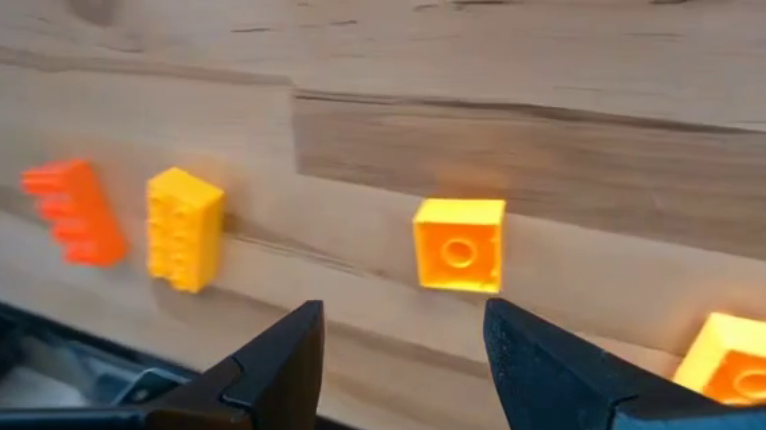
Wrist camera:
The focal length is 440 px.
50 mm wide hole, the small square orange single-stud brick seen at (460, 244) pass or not Yep
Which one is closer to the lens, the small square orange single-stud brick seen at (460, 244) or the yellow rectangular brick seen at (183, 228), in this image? The small square orange single-stud brick
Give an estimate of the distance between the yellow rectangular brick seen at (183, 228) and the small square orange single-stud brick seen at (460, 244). Roughly 141 mm
